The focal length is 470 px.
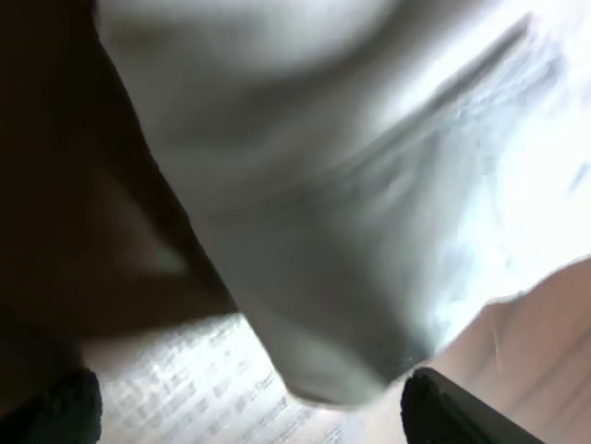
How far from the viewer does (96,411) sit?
0.09 m

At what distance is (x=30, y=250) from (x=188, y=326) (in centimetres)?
3.6

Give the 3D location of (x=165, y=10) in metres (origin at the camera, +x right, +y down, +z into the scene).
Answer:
(-0.022, -0.036, 0.078)

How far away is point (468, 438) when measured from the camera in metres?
0.07

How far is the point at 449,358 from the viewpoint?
5.71 inches

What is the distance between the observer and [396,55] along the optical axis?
0.10 meters

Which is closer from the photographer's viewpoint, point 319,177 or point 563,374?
point 319,177

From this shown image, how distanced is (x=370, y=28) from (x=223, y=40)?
0.03 meters

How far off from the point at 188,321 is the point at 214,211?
27 mm

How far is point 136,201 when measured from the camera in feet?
0.29

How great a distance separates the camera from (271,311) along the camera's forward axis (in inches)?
3.92

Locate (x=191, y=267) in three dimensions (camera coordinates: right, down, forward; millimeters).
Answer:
(-22, 10, 98)

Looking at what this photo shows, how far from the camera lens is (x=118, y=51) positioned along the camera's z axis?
0.255 ft

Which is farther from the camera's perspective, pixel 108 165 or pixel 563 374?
pixel 563 374

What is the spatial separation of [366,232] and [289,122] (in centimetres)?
2.8

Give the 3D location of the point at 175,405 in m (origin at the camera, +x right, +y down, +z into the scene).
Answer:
(-0.028, 0.042, 0.105)

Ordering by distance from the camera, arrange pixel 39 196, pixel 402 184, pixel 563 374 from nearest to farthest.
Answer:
pixel 39 196 < pixel 402 184 < pixel 563 374

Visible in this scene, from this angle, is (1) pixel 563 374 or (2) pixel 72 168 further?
(1) pixel 563 374

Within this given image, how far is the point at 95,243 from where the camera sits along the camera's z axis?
0.286 feet

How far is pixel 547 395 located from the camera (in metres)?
0.18

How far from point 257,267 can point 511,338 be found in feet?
0.34

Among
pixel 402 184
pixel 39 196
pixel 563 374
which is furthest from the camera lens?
pixel 563 374

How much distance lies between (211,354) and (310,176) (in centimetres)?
4.7
